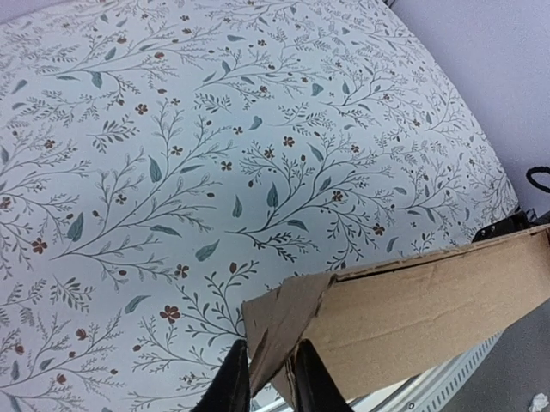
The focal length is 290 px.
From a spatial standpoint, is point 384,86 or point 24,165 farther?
point 384,86

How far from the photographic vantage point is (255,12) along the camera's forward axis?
1.560 feet

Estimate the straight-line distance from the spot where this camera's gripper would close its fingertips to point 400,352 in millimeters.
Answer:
85

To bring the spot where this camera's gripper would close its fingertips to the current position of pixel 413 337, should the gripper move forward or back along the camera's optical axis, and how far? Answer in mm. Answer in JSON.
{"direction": "forward", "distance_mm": 45}

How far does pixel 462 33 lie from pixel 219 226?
77.7cm

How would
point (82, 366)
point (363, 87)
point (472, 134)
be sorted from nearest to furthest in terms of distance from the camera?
point (82, 366), point (363, 87), point (472, 134)

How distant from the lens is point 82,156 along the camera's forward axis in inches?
11.54

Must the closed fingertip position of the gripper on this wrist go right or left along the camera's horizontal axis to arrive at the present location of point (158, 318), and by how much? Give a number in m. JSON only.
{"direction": "left", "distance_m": 0.113}

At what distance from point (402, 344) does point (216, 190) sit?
0.252 m

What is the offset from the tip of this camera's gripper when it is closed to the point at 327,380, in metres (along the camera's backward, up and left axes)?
(0.024, 0.004, -0.015)

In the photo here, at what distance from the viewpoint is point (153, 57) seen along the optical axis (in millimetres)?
371

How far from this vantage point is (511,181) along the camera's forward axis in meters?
0.583

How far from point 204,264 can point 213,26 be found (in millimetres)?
388

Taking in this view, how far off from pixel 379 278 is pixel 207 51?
1.338 feet

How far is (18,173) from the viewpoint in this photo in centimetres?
25.9

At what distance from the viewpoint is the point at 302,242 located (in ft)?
1.105

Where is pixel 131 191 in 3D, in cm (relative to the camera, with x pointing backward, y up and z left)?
(-29.8, 1.1, 15.6)

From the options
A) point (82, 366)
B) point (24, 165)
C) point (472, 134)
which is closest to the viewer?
point (82, 366)

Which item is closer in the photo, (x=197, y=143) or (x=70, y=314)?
(x=70, y=314)

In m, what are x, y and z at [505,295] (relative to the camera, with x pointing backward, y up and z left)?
(-0.161, -0.070, -0.173)

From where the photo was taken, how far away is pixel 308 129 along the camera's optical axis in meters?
0.401

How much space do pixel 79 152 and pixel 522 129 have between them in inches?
34.65

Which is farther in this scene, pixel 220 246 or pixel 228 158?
pixel 228 158

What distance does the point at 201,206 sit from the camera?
31.7 centimetres

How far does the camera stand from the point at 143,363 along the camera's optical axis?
0.787 feet

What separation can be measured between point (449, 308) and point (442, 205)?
341 millimetres

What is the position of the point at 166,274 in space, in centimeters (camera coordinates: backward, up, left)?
(-28.0, -7.4, 10.8)
